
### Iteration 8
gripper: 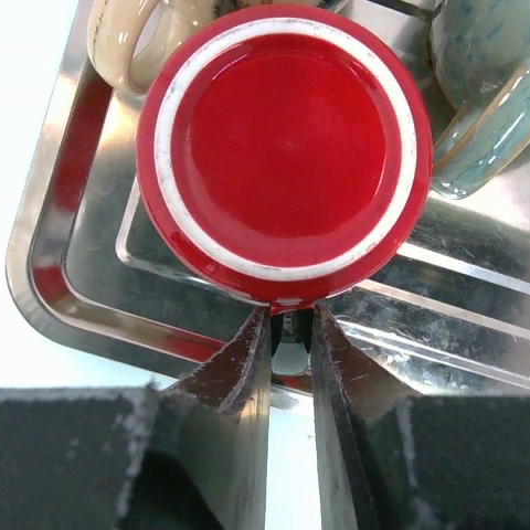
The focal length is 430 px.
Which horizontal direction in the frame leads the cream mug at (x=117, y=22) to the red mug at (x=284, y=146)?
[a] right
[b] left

[a] right

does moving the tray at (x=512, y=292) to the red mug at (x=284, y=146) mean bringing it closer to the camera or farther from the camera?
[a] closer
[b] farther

[a] closer

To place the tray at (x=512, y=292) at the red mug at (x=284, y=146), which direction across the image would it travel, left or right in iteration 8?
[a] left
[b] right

[a] left

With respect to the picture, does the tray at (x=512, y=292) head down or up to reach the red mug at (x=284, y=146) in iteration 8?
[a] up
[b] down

[a] up


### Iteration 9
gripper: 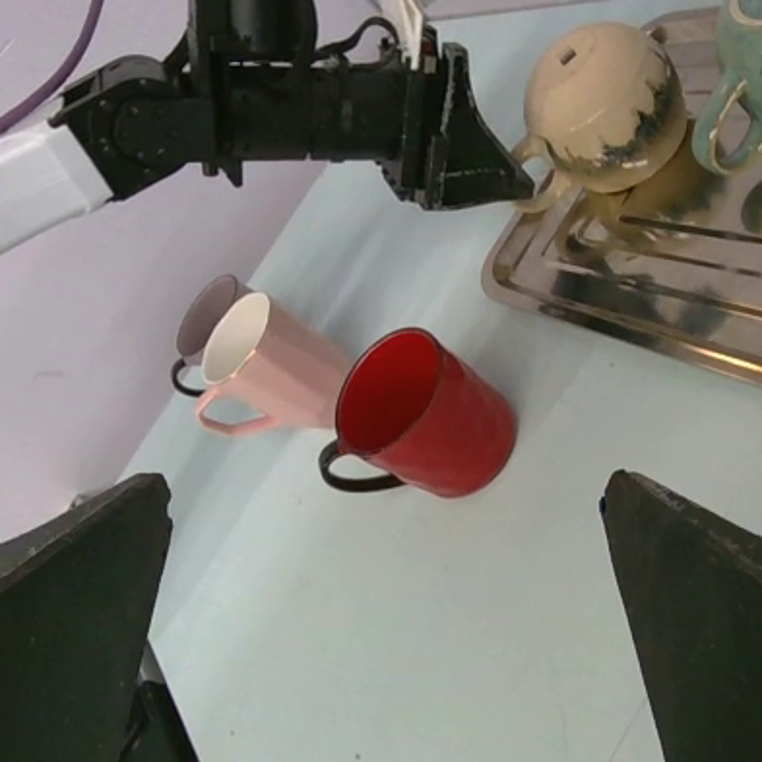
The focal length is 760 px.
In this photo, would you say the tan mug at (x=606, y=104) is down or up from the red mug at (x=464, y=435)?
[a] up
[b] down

[a] up

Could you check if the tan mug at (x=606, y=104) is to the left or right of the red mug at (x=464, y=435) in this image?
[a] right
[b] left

[a] right

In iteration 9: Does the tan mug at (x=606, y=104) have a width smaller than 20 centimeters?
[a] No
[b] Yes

[b] Yes

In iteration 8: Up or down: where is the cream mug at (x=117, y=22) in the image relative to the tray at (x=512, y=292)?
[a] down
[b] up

[b] up

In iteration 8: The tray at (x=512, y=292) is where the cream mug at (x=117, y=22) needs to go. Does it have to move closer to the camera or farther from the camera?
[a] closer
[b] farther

[b] farther

